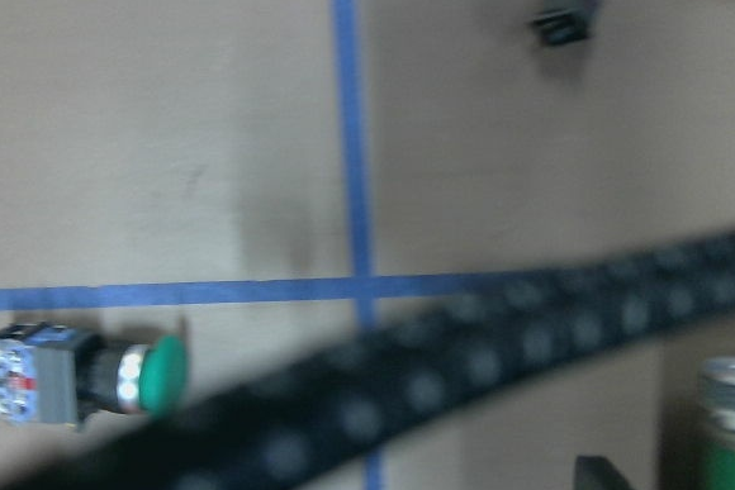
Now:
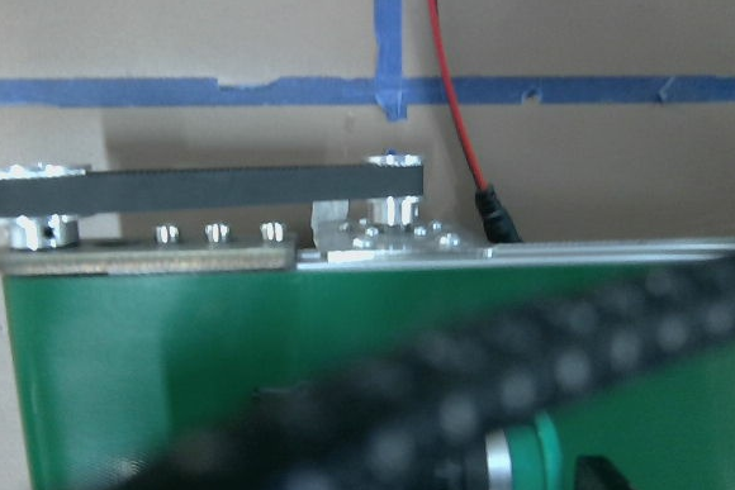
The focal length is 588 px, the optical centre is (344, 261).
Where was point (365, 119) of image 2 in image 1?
out of view
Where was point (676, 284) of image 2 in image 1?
moved
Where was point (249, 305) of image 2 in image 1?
out of view
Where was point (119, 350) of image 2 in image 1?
out of view
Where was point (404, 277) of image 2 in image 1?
out of view
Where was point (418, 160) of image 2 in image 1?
out of view
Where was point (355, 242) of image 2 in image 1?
out of view
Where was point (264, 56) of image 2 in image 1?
out of view
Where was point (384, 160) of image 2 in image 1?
out of view
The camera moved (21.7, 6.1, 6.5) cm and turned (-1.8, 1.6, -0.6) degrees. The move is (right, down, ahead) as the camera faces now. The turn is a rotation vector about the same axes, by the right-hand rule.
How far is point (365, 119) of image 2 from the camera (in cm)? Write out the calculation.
Same point in image 1: out of view, so can't triangulate
Estimated depth ≈ 21.8 cm
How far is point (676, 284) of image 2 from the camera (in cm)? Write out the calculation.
Same point in image 1: it moved, so can't triangulate
Estimated depth ≈ 15.3 cm
